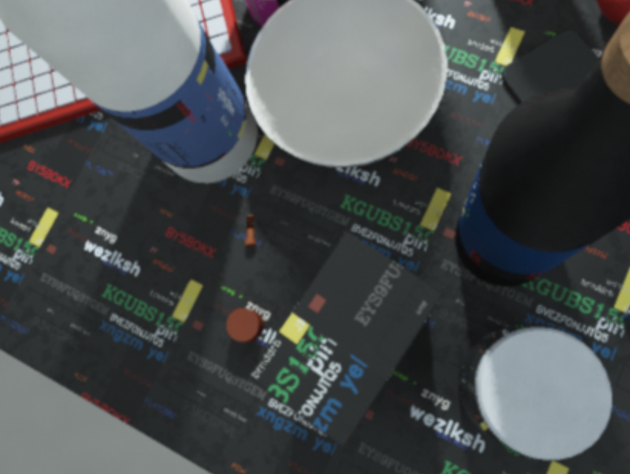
which one is more distant the bowl at <347, 74> or the box at <345, 338>
=> That's the bowl.
Tell me how far into the scene the bottle at <586, 144> sits, measured from the camera. [millimeters]
=> It's 233 millimetres away.
Which is more close to camera, point <163, 28> or point <537, 319>?
=> Point <163, 28>, I think.
Looking at this photo, what's the depth of point <43, 345>? [millimeters]
=> That's 506 millimetres.
Which one is deeper in the image, point <85, 224> or point <227, 118>?
=> Point <85, 224> is the more distant one.
How much distance separates the camera from point <75, 301>? [millimeters]
=> Somewhere near 511 millimetres.
Point <82, 80> is less than 100 millimetres from camera, true?
=> no
I want to know how far point <227, 118> is from point <75, 301>. [millimeters]
=> Close to 214 millimetres.
